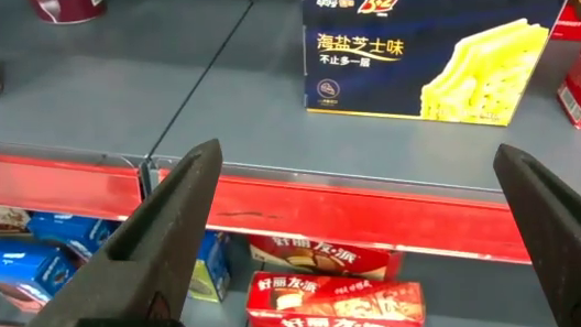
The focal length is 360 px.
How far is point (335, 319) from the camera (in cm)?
48.8
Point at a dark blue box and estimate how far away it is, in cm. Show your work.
Position in the image: (431, 42)
Edges: (302, 33), (544, 49)
Apparent size = √((544 − 302)² + (49 − 33)²) = 243 px
Real size ≈ 16.1 cm
Distance = focal length × real size ÷ apparent size = 360 × 16.1 ÷ 243 = 23.9 cm
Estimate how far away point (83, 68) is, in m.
0.327
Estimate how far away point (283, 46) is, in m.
0.368
